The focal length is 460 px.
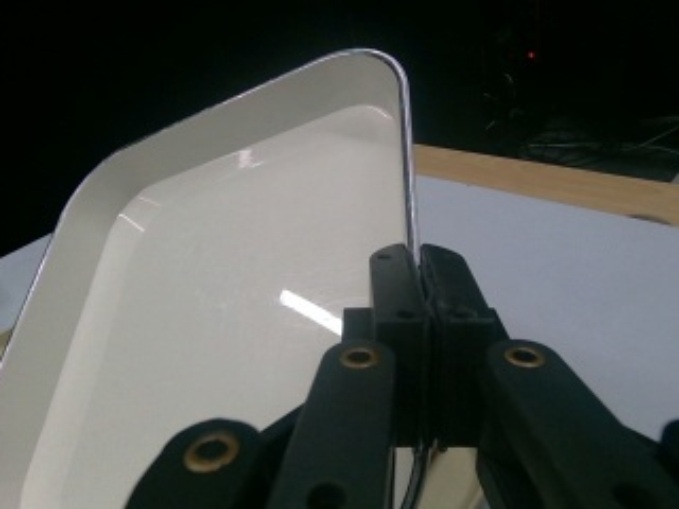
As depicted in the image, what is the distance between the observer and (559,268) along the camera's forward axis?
1.061ft

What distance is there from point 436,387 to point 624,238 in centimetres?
32.2

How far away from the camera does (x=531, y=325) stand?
28.8cm

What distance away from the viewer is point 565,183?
1.453 ft

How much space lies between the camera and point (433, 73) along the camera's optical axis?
61.98 inches

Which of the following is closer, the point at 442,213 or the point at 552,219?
the point at 552,219

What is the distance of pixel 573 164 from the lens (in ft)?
5.36

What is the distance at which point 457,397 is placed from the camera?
0.08m

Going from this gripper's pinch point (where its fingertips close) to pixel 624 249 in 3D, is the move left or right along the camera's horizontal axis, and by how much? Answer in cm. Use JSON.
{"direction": "right", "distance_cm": 19.3}

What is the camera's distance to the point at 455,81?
1566 mm

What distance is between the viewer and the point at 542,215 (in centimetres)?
37.7

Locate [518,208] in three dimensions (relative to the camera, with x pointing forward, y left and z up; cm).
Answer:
(39.2, -15.7, 4.0)

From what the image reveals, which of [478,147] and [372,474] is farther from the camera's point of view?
[478,147]

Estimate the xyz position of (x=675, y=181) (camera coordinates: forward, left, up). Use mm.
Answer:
(1407, -1088, 237)

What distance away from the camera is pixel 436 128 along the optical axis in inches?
66.49

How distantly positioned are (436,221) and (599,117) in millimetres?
1636

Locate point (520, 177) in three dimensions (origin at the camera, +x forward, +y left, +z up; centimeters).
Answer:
(46.8, -19.0, 8.1)

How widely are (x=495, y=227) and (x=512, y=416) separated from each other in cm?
33.9

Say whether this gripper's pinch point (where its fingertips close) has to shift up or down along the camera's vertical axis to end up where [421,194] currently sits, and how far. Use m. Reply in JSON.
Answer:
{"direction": "up", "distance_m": 0.066}

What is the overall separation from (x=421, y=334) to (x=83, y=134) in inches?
41.66

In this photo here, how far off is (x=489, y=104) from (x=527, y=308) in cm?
153.6

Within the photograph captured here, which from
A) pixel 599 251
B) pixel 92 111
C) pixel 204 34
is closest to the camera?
pixel 599 251

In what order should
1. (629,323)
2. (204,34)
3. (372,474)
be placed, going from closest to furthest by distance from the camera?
(372,474) → (629,323) → (204,34)

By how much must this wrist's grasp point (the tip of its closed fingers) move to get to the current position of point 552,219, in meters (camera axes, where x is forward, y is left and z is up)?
(0.258, -0.159, 0.036)

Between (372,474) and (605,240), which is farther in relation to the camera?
(605,240)

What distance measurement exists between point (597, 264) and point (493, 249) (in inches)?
2.97

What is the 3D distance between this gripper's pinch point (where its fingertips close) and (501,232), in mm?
286
